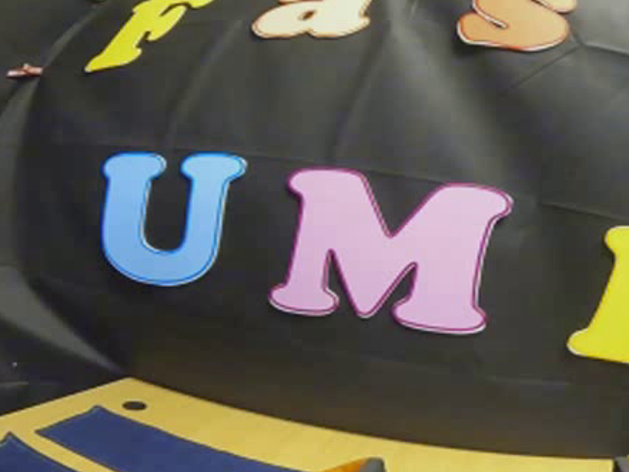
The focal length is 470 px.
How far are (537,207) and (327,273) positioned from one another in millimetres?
339

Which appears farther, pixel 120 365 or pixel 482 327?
pixel 120 365

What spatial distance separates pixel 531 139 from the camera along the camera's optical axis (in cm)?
63.5

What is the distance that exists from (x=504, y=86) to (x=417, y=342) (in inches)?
18.52

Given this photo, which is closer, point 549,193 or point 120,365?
point 549,193

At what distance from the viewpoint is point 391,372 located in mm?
699

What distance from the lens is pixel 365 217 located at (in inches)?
28.41

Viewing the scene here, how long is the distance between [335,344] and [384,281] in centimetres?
14.0

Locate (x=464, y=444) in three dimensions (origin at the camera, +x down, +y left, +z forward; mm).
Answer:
(373, -224, 649)

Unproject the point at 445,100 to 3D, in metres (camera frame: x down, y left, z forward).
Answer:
(-0.243, -0.184, 0.685)

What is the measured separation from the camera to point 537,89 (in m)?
0.63

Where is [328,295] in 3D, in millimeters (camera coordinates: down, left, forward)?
(105, -23, 739)

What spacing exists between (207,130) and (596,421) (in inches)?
34.45

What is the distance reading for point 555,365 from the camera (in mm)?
604

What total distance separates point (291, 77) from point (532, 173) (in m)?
0.45

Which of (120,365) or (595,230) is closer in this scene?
(595,230)

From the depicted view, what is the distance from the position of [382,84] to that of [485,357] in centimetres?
51.3

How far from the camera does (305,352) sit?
752 mm

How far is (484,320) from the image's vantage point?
0.65m

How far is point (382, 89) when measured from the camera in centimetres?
72.2

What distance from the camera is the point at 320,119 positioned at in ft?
2.49
